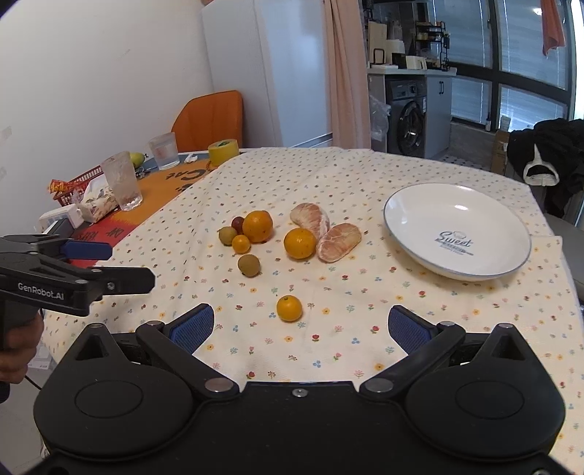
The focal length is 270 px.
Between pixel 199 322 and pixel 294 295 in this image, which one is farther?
pixel 294 295

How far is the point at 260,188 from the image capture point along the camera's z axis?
512 millimetres

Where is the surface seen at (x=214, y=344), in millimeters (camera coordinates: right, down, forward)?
(-86, 101, 247)

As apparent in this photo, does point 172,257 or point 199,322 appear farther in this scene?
point 172,257

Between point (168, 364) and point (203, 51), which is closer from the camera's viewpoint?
point (168, 364)

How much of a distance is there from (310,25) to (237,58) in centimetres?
37.4

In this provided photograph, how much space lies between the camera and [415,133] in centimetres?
183.8

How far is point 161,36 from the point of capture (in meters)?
0.963

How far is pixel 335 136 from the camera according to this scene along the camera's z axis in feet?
4.339

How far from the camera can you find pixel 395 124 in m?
1.629

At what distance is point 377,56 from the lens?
1436 millimetres

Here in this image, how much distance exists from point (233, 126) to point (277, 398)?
1.232 metres

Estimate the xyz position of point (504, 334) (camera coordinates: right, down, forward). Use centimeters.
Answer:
(6.7, 3.1, 6.7)

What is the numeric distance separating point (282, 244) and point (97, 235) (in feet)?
1.420

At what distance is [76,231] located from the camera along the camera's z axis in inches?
18.68

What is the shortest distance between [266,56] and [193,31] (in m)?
0.588

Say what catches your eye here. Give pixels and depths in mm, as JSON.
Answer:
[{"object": "red basket", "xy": [81, 185], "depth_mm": 535}, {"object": "flowered tablecloth", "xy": [328, 329], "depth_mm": 251}]

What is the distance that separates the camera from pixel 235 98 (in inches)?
44.09
